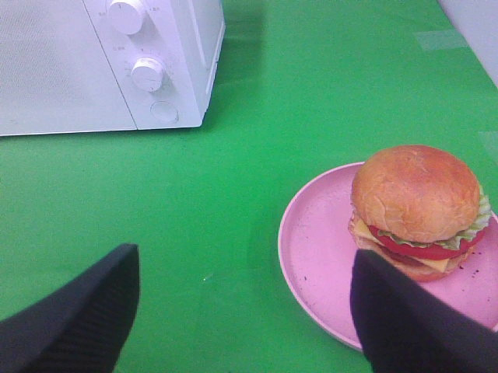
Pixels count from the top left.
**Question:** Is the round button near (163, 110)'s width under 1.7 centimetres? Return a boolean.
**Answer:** false

